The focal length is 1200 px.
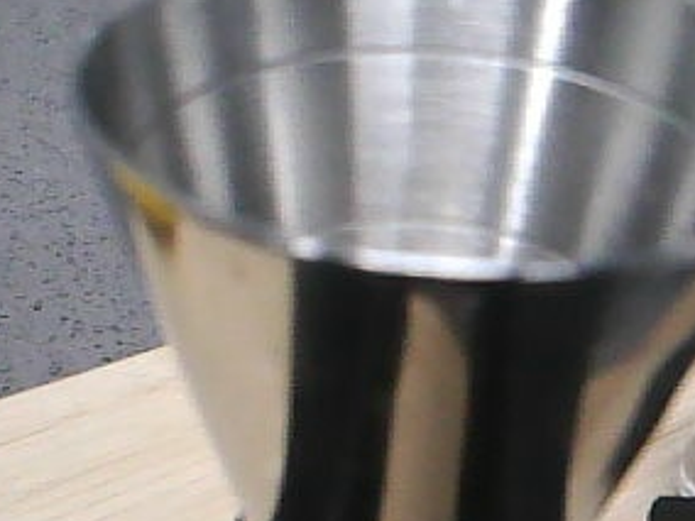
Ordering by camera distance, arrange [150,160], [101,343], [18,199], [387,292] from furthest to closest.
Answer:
[18,199] → [101,343] → [150,160] → [387,292]

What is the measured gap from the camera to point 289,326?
0.064 m

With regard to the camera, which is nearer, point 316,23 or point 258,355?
point 258,355

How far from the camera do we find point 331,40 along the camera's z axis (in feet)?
0.330

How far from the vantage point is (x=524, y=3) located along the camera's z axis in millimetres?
101

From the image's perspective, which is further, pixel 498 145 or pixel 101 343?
pixel 101 343

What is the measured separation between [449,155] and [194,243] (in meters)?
0.044

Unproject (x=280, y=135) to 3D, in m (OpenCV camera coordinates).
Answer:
(-0.006, -0.010, 0.101)

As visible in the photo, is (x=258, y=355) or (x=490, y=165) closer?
(x=258, y=355)

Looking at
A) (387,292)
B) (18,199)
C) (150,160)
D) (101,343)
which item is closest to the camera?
(387,292)

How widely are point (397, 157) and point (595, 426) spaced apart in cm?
4.1

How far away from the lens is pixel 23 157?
45.0cm

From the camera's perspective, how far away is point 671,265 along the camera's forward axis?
2.40 inches

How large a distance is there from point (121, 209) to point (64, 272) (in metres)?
0.327

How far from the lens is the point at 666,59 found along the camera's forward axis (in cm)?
9.6

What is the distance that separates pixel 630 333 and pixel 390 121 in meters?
0.045

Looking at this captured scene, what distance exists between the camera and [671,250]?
0.201 ft

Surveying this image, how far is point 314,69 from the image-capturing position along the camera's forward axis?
0.101 m

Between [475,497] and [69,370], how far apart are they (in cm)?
29.0

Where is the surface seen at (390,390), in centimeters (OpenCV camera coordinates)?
(0.2, 0.7, 6.5)

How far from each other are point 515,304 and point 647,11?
47 millimetres

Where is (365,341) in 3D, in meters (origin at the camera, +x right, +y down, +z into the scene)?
(0.001, 0.004, 0.063)

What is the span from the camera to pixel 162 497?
0.284 meters
